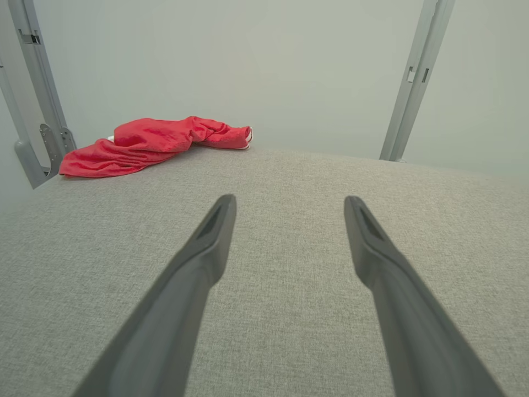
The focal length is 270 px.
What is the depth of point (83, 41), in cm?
67.7
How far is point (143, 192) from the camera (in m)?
0.328
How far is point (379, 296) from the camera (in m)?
0.074
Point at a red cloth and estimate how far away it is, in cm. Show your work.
Location: (151, 139)
Edge pixels: (62, 162), (229, 125)
Size in the image = √((229 - 62)² + (162 - 125)²) = 171 px
Actual size ≈ 25.7 cm
Depth = focal length × actual size / size in the image = 270 × 25.7 / 171 = 40.6 cm
